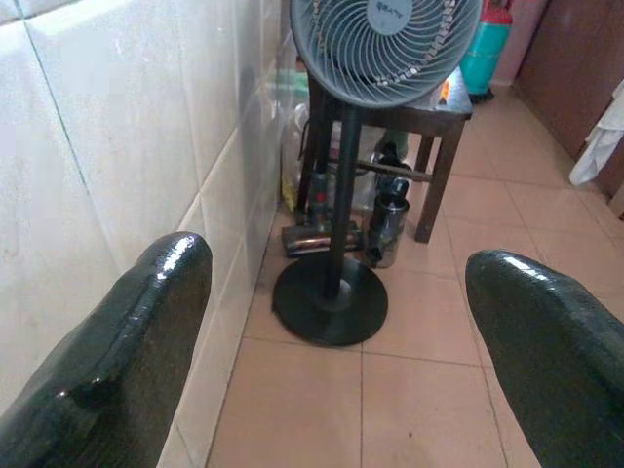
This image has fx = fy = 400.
The z-distance from the camera to pixel column 264, row 392 is 81.1 cm.
The z-distance from the camera to pixel column 134, row 381 is 6.1 cm.
The z-distance from the camera to pixel column 190, row 80 is 42.4 cm.
The z-distance from the camera to pixel column 398, row 327 is 94.1 cm.
The z-distance from the camera to pixel column 93, row 278 is 29.1 cm.
The z-distance from the camera to pixel column 325, row 325 is 90.3 cm.
